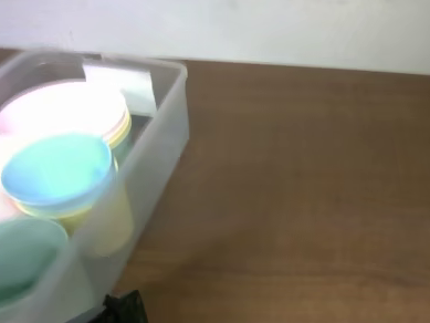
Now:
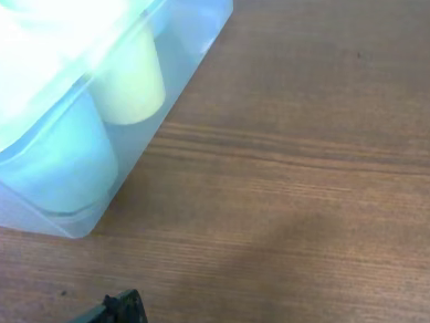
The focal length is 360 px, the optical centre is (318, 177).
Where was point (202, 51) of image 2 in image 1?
[165, 179]
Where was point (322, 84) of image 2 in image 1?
[265, 205]
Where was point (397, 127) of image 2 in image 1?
[326, 241]
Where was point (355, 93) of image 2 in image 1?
[292, 212]
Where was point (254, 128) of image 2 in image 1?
[210, 251]
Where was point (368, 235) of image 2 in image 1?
out of view
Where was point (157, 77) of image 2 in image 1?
[127, 219]
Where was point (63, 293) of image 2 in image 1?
out of view
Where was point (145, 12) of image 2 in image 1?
[120, 179]
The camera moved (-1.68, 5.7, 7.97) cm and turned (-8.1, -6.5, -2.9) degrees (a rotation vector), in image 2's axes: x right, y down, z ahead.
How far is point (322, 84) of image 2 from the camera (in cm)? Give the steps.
Same point in image 1: (265, 205)
Lens distortion: small
Without the rotation = (265, 205) rotated by (8.1, 6.5, 2.9) degrees = (306, 152)
Shift in y = 152 - 84 = 68 px
Pixels from centre = 152 - 177 = -25 px
Depth = (focal length * move down - pixels from centre * move ahead) / shift = (360 * 5.7 - (-25) * 7.97) / 68 = (2052 - (-199.25)) / 68 = 2251.25 / 68 = 33.1 cm
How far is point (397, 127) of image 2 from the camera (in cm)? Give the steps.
Same point in image 1: (326, 241)
Lens distortion: small
Without the rotation = (326, 241) rotated by (8.1, 6.5, 2.9) degrees = (365, 191)
Shift in y = 191 - 127 = 64 px
Pixels from centre = 191 - 177 = 14 px
Depth = (focal length * move down - pixels from centre * move ahead) / shift = (360 * 5.7 - 14 * 7.97) / 64 = (2052 - 111.58) / 64 = 1940.42 / 64 = 30.3 cm
